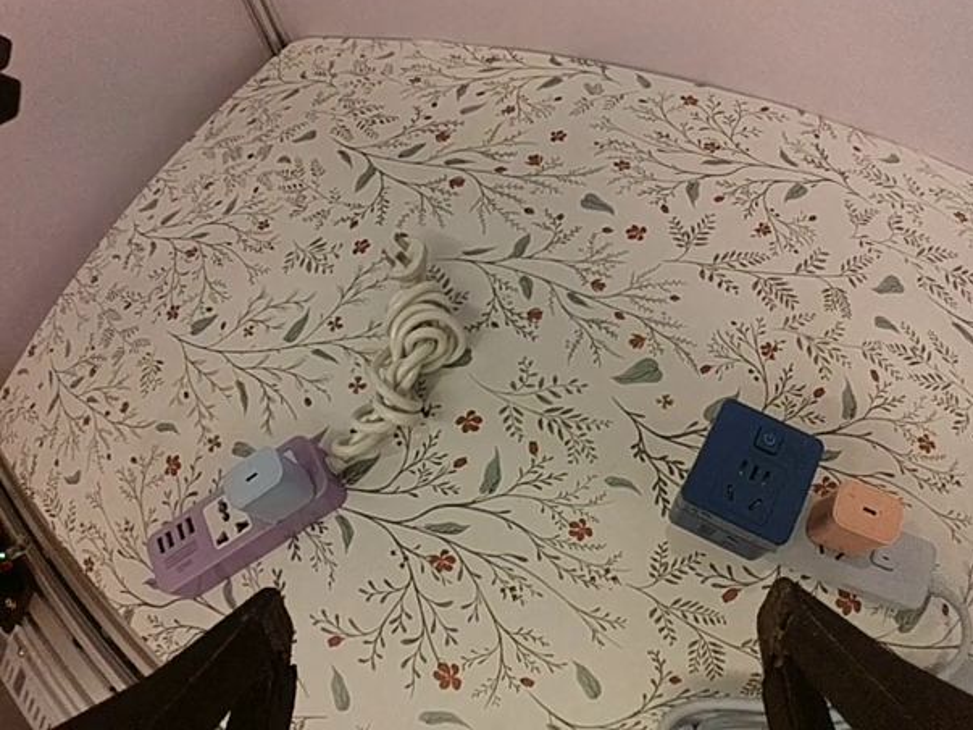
Query: How much more forward travel do the fingers need to be level with the blue plug in centimetres? Answer in a sentence.
Result: The blue plug lies ahead of the gripper tips, along the gripper axis, by 12.2 cm.
Query: The blue plug: left or right of the hand? Answer in a sentence.
Result: With the gripper as reference, the blue plug sits to the right.
